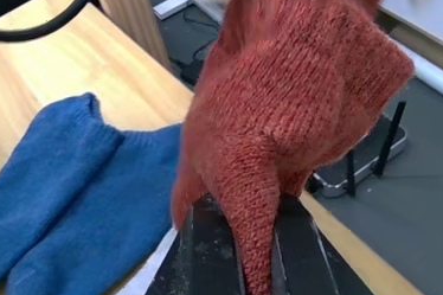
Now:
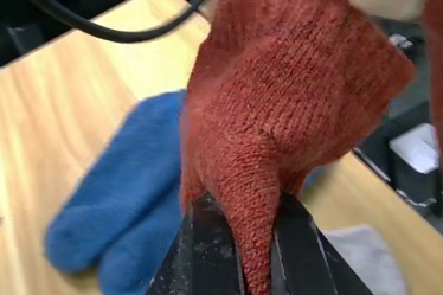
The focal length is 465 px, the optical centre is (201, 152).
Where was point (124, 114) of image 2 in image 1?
[28, 121]
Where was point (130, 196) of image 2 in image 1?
[35, 208]
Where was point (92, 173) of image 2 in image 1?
out of view
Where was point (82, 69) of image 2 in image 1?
out of view
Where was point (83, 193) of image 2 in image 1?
out of view
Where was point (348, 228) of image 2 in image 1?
hidden
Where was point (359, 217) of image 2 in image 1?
hidden
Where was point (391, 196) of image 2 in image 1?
hidden
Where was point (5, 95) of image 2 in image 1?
out of view
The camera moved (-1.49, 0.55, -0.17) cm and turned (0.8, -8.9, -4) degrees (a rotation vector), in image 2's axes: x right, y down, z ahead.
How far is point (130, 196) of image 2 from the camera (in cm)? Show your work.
Same point in image 1: (35, 208)
Lens distortion: small
Corrected for the turn = (35, 208) rotated by (-0.8, 8.9, 4) degrees = (109, 203)
Shift in x = 109 - 130 = -21 px
Pixels from centre = 109 - 201 = -92 px
Depth = (focal length * move right - pixels from centre * move ahead) / shift = (465 * (-1.49) - (-92) * (-0.17)) / (-21) = (-692.85 - 15.64) / (-21) = -708.49 / (-21) = 33.7 cm
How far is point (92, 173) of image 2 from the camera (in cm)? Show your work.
Same point in image 1: out of view, so can't triangulate
Depth by eye ≈ 35.5 cm
